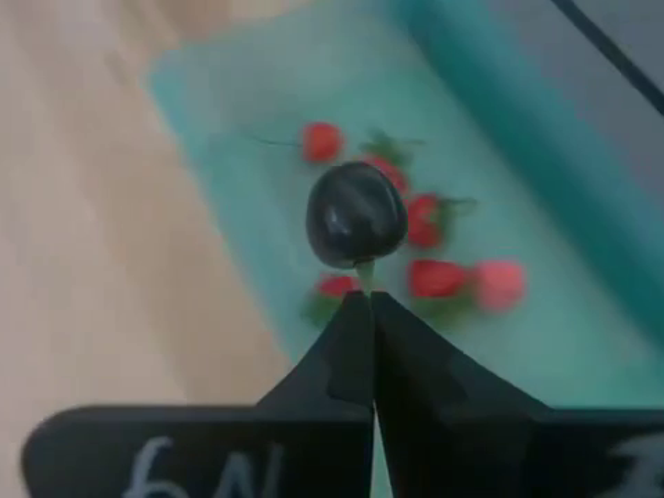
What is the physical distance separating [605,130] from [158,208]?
2.836 ft

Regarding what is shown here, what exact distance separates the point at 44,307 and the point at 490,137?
0.289m

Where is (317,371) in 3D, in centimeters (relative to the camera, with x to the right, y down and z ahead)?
(-0.2, 1.9, 6.8)

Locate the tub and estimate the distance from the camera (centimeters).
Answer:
[527, 263], 28.0 centimeters

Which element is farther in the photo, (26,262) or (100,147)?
(100,147)

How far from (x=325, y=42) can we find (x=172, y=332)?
0.225 metres

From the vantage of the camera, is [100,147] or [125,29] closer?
[100,147]

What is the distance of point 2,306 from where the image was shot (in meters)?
0.230

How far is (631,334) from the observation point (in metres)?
0.267

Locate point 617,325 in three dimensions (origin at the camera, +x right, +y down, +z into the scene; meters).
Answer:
(0.169, 0.046, 0.270)

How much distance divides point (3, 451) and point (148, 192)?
0.491 feet

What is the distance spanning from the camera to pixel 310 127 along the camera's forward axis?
289 millimetres

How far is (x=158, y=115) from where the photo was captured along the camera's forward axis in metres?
0.283

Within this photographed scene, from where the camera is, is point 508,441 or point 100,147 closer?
point 508,441

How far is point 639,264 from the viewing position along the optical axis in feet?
0.902

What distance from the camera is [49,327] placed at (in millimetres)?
230

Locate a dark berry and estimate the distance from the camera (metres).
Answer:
[357, 213], 0.108 metres

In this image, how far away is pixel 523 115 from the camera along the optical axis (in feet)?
0.961

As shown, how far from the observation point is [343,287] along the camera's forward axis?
255mm
